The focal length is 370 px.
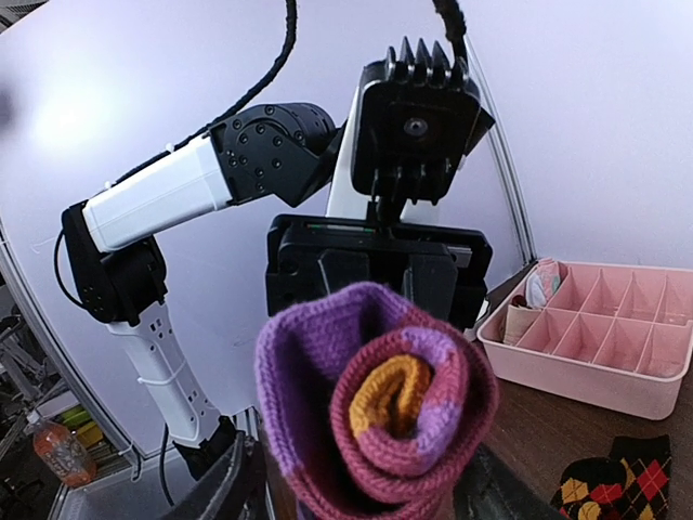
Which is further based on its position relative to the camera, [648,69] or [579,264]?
[579,264]

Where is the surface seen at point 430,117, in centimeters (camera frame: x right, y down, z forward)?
(2.3, -4.1, 10.1)

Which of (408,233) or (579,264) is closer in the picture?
(408,233)

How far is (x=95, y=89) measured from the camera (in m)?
0.49

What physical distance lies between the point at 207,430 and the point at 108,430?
1.234 ft

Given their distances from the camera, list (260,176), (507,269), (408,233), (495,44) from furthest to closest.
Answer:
(507,269) > (495,44) > (260,176) > (408,233)

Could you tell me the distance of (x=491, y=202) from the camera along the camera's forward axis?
0.80 metres

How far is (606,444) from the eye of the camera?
1.056 feet

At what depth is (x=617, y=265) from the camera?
48.6cm

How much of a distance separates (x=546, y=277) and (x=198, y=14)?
2.495 ft

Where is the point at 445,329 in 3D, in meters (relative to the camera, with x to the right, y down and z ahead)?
(0.019, 0.014, 0.070)

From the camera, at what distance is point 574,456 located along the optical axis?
0.33 metres

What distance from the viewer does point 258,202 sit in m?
0.63

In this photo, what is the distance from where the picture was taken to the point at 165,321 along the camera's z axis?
1.230 feet

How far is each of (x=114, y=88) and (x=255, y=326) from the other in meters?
0.51

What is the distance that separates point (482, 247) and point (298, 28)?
2.016ft

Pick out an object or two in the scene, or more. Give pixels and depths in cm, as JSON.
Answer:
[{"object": "roll", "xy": [374, 405], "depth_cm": 5.8}]

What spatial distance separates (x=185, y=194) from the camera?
0.25m
